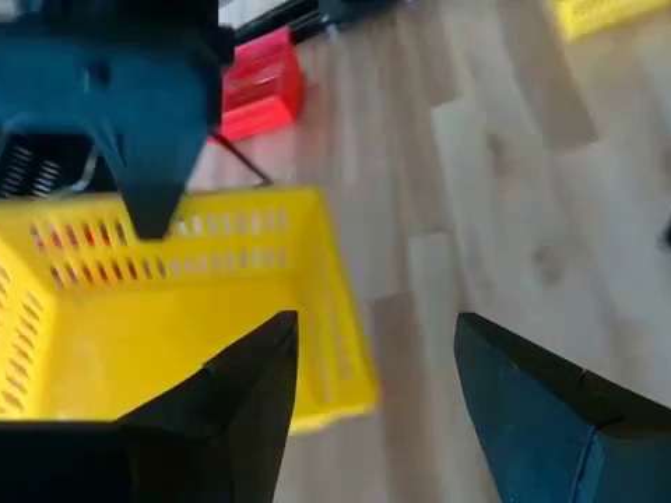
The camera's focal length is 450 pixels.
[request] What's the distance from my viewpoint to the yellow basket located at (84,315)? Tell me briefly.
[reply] Estimated at 258 millimetres.
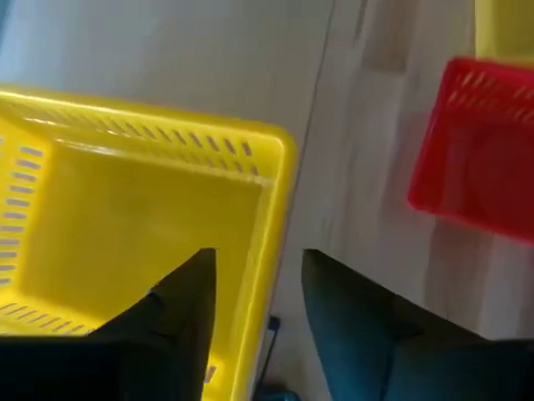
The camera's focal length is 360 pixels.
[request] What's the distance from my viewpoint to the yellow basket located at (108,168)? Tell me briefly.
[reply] Estimated at 200 millimetres.
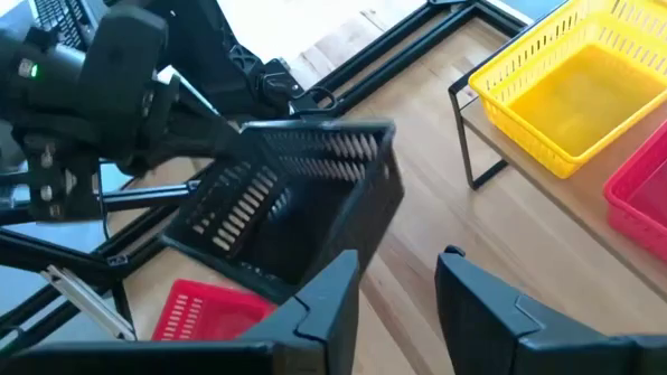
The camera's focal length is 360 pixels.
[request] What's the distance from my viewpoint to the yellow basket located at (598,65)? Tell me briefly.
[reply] Estimated at 334 millimetres.
